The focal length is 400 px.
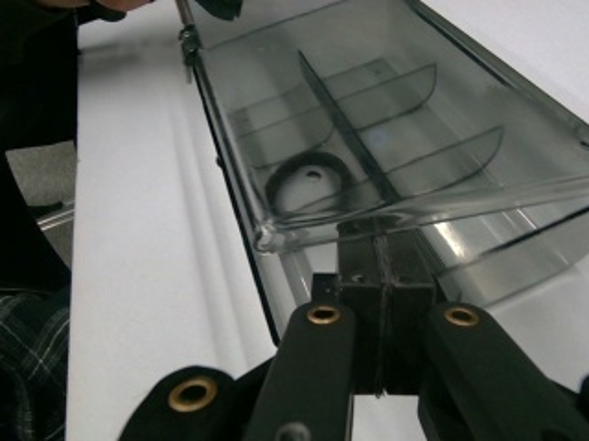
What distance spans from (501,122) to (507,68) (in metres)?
0.023

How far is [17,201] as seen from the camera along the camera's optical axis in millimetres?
392

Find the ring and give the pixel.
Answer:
[308,180]

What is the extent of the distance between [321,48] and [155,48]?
17.4cm

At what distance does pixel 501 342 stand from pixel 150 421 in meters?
0.053

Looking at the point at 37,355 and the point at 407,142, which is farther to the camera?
the point at 37,355

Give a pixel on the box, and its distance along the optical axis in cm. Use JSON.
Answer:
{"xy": [453, 101], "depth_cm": 20.5}

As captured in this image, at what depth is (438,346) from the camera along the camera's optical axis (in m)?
0.064

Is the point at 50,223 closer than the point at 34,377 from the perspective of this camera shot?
No

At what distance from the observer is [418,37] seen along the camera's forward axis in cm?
21.4

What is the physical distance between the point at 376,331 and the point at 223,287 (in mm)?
122

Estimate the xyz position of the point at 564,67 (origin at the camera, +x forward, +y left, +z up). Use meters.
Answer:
(0.222, -0.159, 0.091)

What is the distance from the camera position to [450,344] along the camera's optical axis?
2.42 inches

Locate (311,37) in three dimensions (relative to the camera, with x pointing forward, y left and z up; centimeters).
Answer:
(23.7, -1.1, 10.9)

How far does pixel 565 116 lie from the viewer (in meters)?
0.139

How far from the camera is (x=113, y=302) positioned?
0.650 feet

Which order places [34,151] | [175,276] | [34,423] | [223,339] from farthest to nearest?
[34,151] → [34,423] → [175,276] → [223,339]

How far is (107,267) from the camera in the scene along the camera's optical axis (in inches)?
8.36

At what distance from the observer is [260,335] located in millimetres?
169
